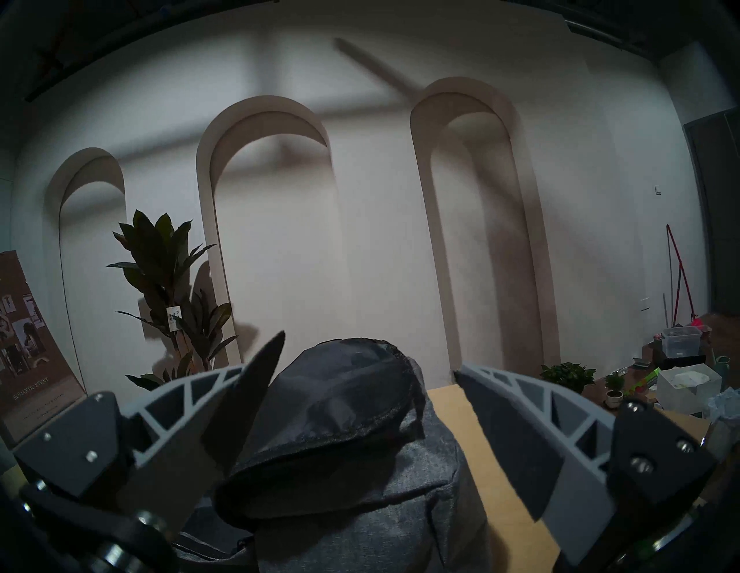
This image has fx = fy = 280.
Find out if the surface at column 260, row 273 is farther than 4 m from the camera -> no
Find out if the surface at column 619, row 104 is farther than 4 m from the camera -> no
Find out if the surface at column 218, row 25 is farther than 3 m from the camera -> no
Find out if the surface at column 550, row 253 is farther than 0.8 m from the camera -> yes
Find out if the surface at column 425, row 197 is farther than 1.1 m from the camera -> yes
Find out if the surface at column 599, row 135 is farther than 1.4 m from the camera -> yes
